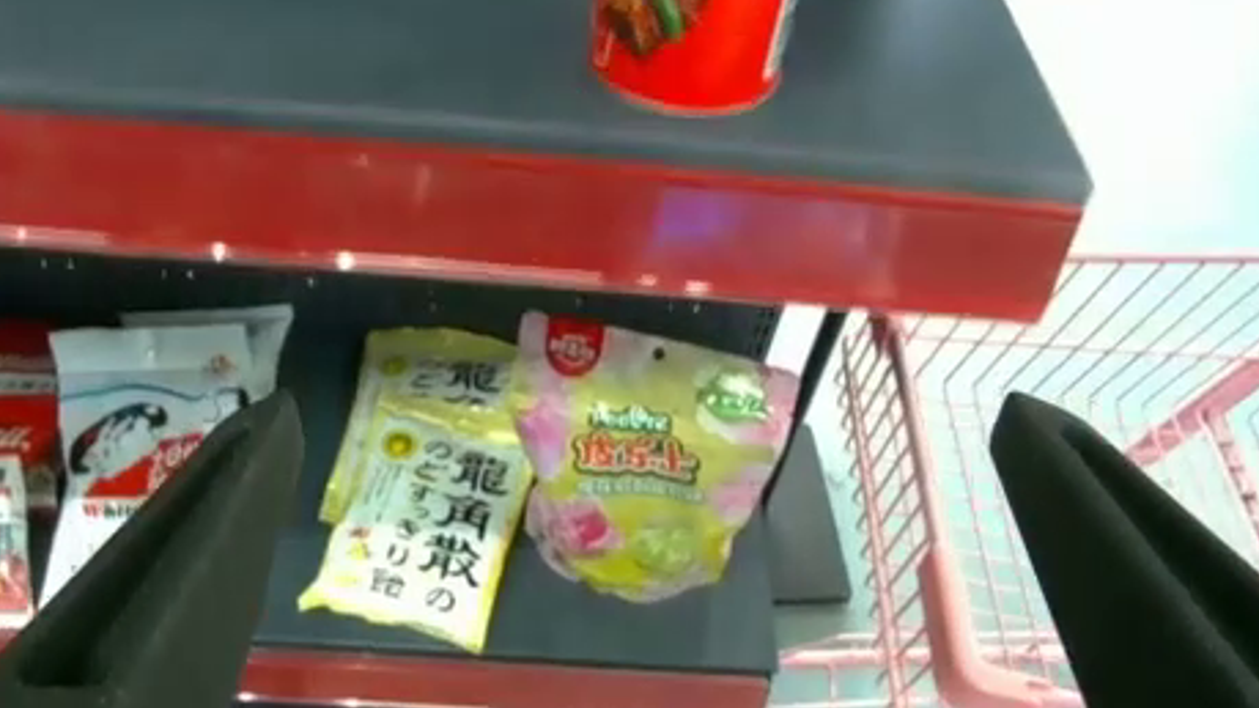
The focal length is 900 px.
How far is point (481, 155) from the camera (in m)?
0.275
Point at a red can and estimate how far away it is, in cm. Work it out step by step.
Position in the image: (700, 34)
Opposite edges: (593, 38), (780, 38)
Size in pixels = 780 - 593 = 187 px
Physical size ≈ 5.8 cm
Depth = focal length * physical size / size in pixels = 900 * 5.8 / 187 = 27.9 cm
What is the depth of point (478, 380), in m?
0.724
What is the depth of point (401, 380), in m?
0.714
